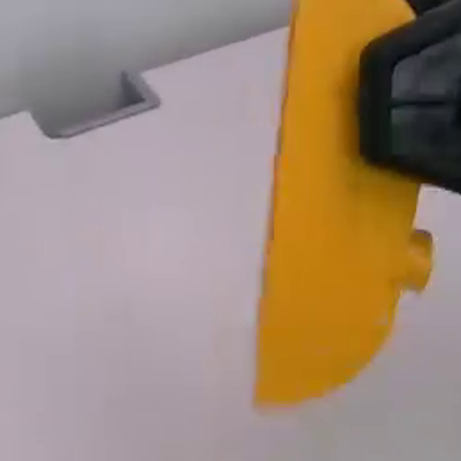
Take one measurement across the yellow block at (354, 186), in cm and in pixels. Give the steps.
Real size ~ 2.0 cm
Opposite edges: (275, 178), (417, 193)
Apparent size = sqrt((417 - 275)**2 + (193 - 178)**2) = 143 px
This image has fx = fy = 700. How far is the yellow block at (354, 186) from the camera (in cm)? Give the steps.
Distance = focal length * real size / apparent size = 700 * 2.0 / 143 = 9.8 cm
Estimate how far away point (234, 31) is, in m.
0.434
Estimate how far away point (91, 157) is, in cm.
35.8
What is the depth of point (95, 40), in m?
0.390
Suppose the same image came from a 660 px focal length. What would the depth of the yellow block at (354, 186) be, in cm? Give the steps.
Distance = focal length * real size / apparent size = 660 * 2.0 / 143 = 9.2 cm
